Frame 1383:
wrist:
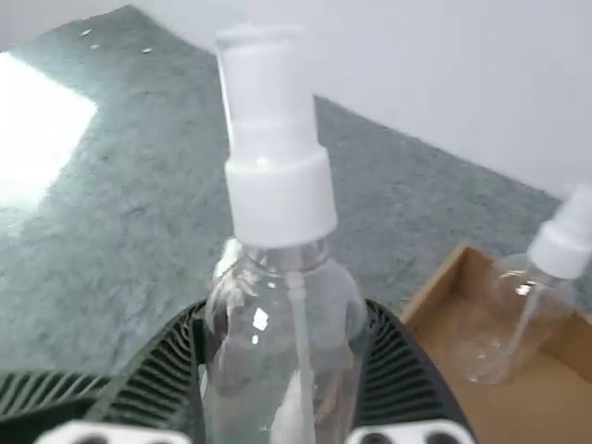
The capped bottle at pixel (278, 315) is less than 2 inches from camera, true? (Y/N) N
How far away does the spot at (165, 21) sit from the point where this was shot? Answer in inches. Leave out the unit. 23.7
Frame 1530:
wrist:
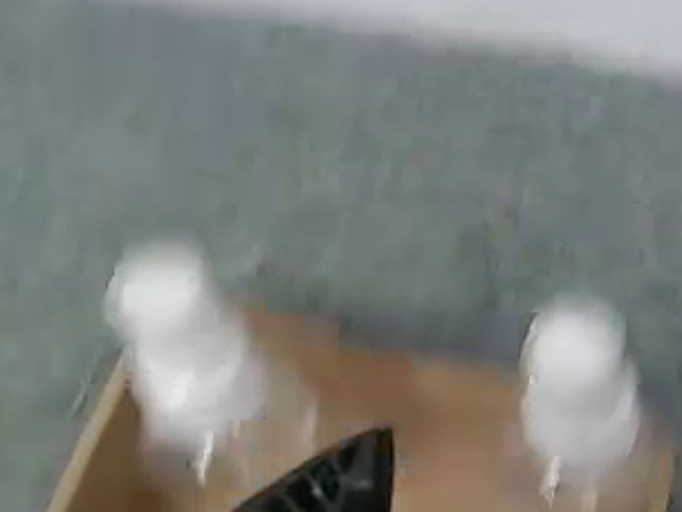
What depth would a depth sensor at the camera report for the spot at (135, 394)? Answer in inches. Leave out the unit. 12.1
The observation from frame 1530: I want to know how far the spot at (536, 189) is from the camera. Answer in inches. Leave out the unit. 15.4
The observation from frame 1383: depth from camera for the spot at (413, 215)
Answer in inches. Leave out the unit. 14.9
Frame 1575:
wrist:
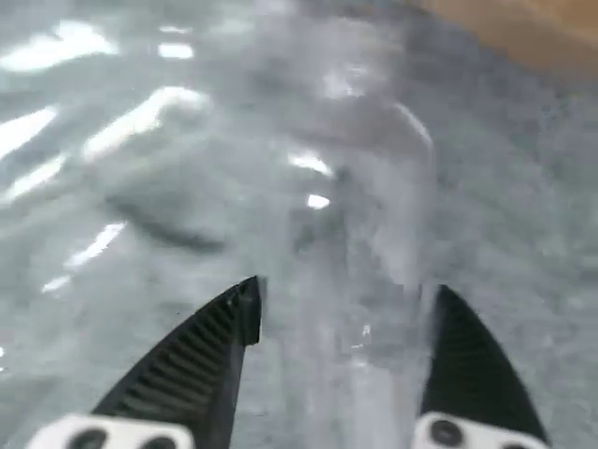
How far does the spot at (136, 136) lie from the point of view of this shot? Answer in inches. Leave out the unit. 5.0
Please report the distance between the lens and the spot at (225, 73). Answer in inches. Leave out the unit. 4.8
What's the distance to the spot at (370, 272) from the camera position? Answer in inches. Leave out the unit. 5.5
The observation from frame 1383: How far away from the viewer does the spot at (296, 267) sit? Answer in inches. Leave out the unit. 3.6
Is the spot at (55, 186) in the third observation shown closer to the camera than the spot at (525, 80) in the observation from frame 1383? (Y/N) Y
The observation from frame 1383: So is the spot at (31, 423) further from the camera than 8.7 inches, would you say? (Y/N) N
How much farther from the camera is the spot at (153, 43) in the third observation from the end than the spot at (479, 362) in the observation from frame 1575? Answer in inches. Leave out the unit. 18.0
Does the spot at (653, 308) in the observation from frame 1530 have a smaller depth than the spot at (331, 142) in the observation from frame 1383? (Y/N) Y
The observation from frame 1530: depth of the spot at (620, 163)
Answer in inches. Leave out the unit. 15.4
